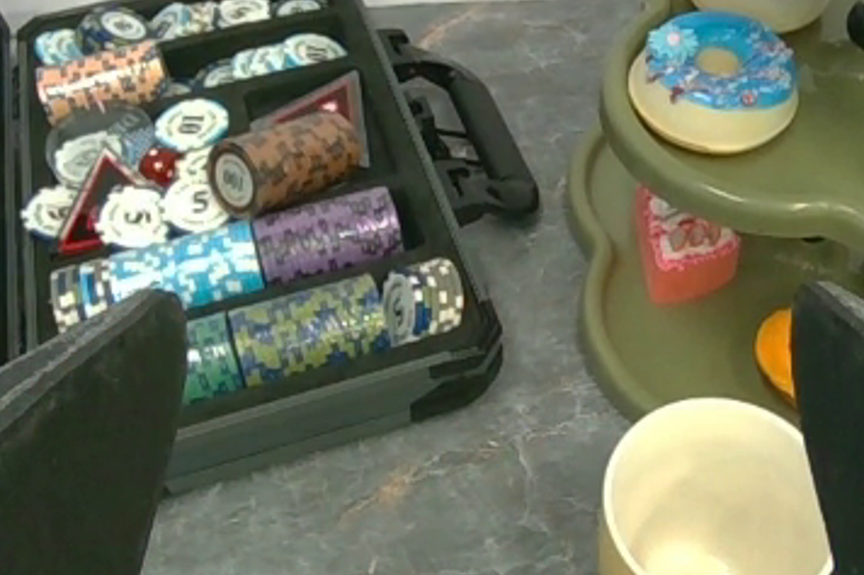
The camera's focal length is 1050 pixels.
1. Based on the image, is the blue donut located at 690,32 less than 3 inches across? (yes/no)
Yes.
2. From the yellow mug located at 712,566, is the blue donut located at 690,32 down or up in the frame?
up
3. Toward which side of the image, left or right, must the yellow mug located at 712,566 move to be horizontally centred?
left
